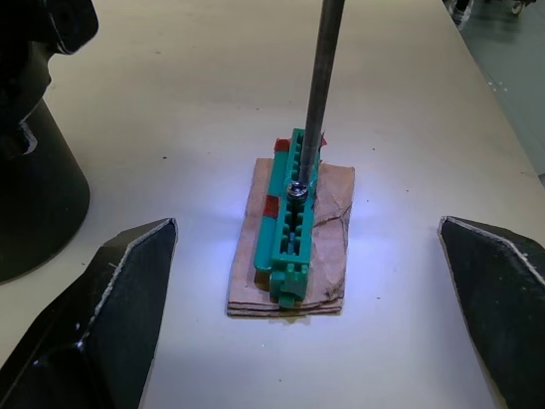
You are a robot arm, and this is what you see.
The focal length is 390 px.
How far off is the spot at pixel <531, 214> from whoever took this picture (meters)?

About 0.112 m

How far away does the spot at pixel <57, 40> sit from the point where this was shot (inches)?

About 2.7 in

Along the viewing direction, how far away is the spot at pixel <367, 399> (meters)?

About 0.082 m

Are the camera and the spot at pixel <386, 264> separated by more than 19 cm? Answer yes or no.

No

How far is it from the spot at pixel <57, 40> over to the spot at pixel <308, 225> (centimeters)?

About 6.2 cm

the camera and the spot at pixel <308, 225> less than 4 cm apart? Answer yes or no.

No

